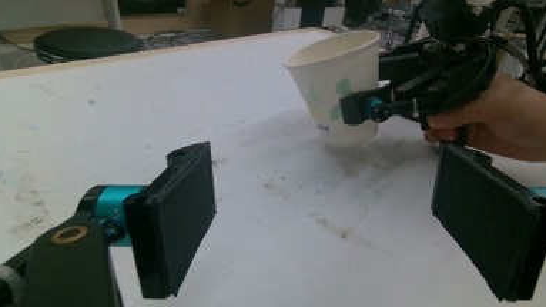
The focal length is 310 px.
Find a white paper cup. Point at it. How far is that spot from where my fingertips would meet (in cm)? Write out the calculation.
Where the fingertips would meet: at (323, 178), depth ≈ 11.4 cm
White paper cup: at (332, 67), depth ≈ 23.6 cm
Ahead = object depth - fingertip depth = 23.6 - 11.4 = 12.2 cm
Right of the fingertips ≈ 1.8 cm
Down from the fingertips ≈ -7.6 cm
Total distance = √(ahead² + right² + down²) = √(12.2² + 1.8² + (-7.6)²) = 14.5 cm
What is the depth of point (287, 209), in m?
0.225
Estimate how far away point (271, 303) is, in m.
0.165
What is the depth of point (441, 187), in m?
0.103
